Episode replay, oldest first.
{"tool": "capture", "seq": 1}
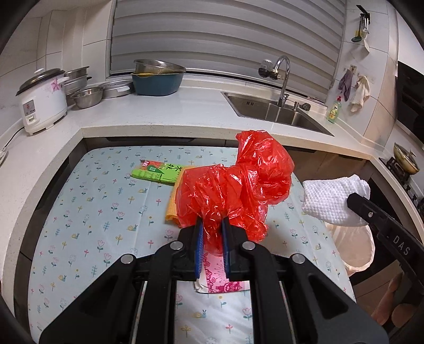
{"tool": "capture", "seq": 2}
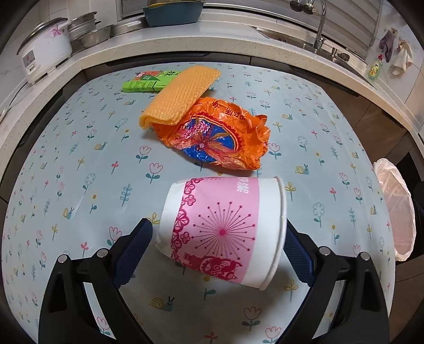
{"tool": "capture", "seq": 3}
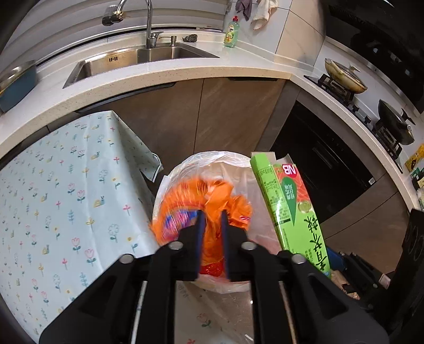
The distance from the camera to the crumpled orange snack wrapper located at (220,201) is 123 millimeters.
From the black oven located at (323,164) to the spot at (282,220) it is 794 millimeters.
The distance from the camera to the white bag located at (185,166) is 290 millimeters.
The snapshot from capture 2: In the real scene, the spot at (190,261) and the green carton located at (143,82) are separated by 283 millimeters, point to point.
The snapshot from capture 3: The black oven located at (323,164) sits 726 millimeters from the camera.
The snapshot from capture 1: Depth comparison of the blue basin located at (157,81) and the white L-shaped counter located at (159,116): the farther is the blue basin.
